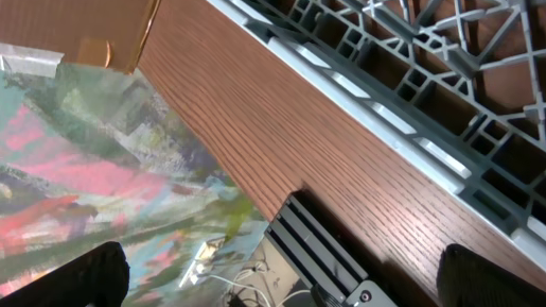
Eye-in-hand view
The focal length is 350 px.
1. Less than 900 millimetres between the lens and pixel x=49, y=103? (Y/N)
Y
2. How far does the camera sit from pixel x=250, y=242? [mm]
1444 millimetres
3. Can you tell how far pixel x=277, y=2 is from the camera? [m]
0.359 metres
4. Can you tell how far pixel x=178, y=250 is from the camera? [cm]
108.6 centimetres
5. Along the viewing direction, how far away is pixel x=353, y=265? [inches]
12.1 inches
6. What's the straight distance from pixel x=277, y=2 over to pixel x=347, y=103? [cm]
19.9 centimetres
